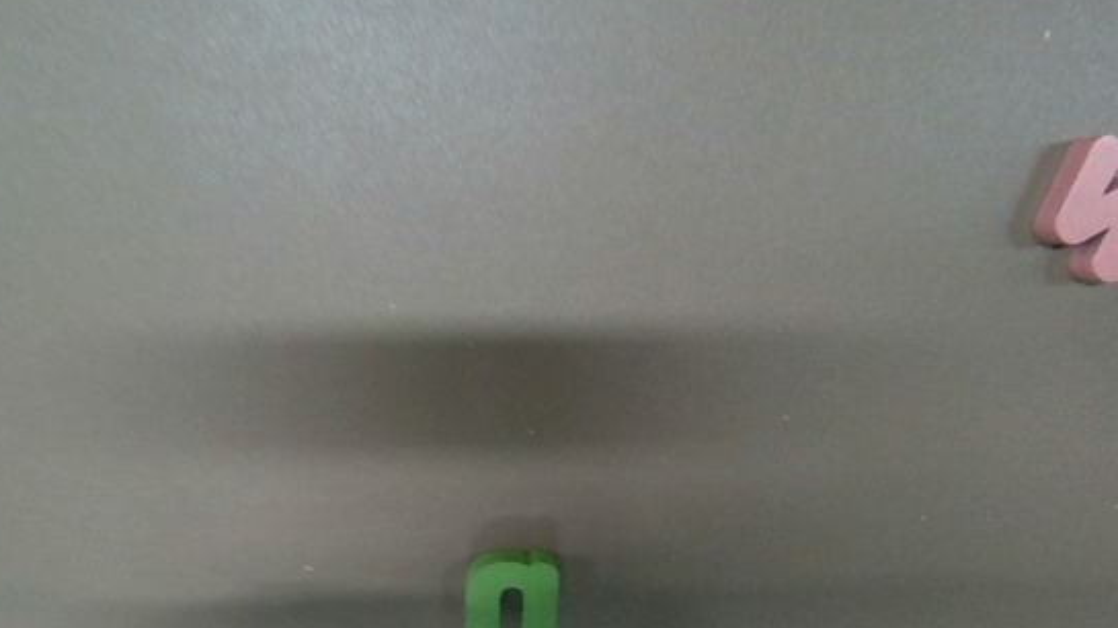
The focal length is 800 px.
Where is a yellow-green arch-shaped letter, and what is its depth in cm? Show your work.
Pixel: (499, 571)
Endpoints: (466, 599), (559, 599)
Apparent size = 559 − 466 = 93 px
Actual size ≈ 2.3 cm
Distance = focal length × actual size ÷ apparent size = 800 × 2.3 ÷ 93 = 19.8 cm
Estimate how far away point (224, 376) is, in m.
0.19
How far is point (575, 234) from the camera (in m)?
0.19
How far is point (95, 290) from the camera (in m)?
0.19
